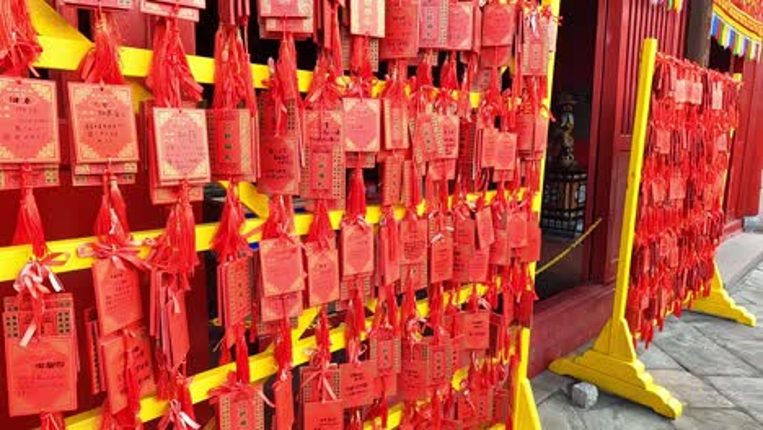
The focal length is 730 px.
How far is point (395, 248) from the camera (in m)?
2.211
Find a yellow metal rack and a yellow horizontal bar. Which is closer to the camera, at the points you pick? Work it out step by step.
Yellow metal rack: pixel (615, 333), depth ~ 378.6 cm
Yellow horizontal bar: pixel (142, 62), depth ~ 164.2 cm
Depths: 164.2 < 378.6
Closer: yellow horizontal bar
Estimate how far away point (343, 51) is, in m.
1.994
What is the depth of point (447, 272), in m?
2.426
